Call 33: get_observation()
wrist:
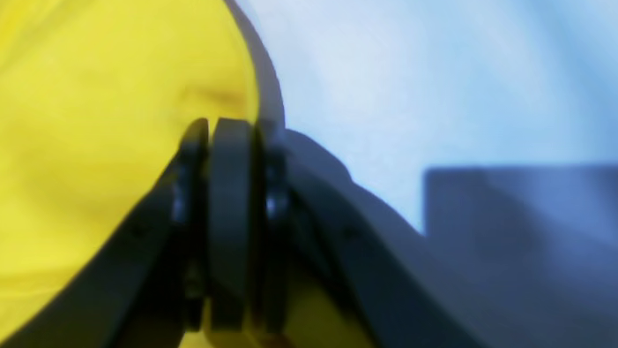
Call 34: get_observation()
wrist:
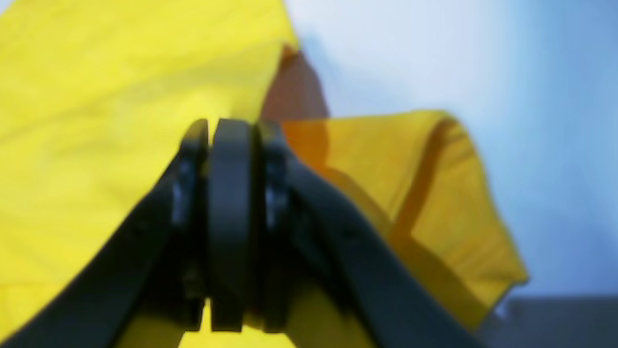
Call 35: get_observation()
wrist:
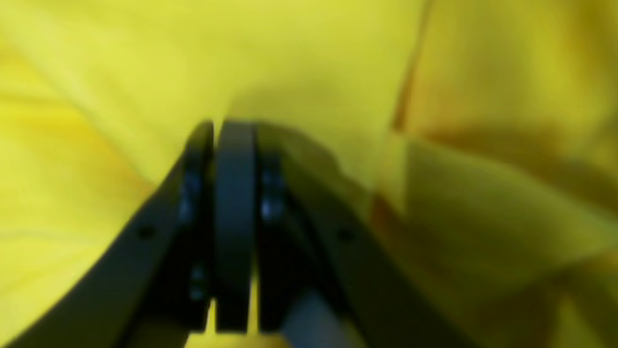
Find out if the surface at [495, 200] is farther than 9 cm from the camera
Yes.
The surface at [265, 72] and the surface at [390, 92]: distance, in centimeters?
~4 cm.
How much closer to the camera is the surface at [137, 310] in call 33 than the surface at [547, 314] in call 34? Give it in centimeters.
9 cm.
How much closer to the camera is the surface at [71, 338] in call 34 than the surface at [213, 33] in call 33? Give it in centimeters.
7 cm.
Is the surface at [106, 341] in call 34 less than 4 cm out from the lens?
No.
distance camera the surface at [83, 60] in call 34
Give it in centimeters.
~21 cm.
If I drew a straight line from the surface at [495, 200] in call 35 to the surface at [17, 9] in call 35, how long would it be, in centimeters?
~16 cm.
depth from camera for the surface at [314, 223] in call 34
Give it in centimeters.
~9 cm.
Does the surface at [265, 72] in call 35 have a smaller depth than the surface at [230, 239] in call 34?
No.
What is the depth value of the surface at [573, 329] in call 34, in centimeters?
~15 cm.
